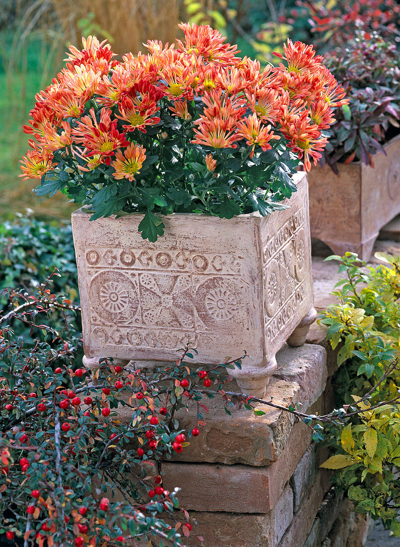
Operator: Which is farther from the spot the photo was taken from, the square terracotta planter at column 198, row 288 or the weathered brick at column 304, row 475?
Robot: weathered brick
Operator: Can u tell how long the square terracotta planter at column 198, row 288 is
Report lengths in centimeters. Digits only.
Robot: 28.3
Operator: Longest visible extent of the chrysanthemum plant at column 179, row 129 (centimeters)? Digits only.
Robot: 36.6
